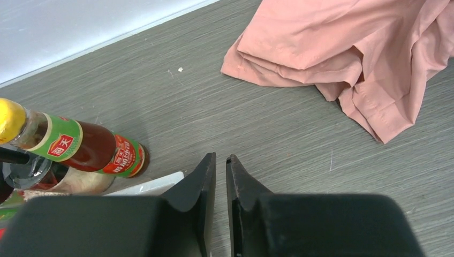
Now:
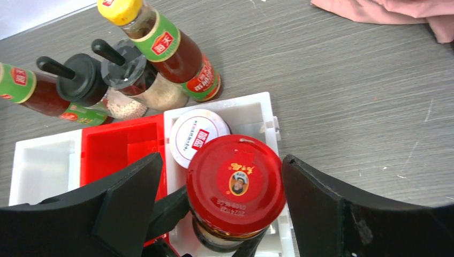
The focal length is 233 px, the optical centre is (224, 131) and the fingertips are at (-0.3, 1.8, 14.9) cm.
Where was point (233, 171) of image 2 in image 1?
out of view
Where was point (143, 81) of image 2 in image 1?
[53, 175]
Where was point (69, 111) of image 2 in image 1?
out of view
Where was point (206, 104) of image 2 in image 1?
[123, 190]
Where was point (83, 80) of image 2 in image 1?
out of view
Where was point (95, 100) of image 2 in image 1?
[2, 199]
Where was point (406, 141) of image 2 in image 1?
[318, 191]
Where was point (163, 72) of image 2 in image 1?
[73, 166]
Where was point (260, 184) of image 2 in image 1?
out of view
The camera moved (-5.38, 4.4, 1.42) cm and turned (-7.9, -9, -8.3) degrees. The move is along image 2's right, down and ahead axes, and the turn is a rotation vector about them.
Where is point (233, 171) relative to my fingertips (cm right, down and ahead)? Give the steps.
Same point in image 1: out of view, so can't triangulate
Depth ≈ 14.6 cm
Right of the camera = (x - centre x) · depth / focal length = (233 - 224) · 14.6 / 233 = 0.6 cm
Down from the camera = (y - centre y) · depth / focal length = (171 - 131) · 14.6 / 233 = 2.5 cm
Offset = (right, down, depth) - fingertips = (0.6, 2.5, 14.6) - (-0.3, 1.8, 14.9) = (0.9, 0.7, -0.3) cm
Between the fingers? yes
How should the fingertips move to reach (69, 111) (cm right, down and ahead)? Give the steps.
Same point in image 1: out of view, so can't triangulate
Depth ≈ 31.4 cm
Right of the camera ≈ -21.2 cm
Down from the camera ≈ -2.7 cm
Offset = (right, down, depth) - fingertips = (-21.2, -2.7, 31.4) - (-0.3, 1.8, 14.9) = (-20.9, -4.5, 16.5) cm
Between the fingers? no
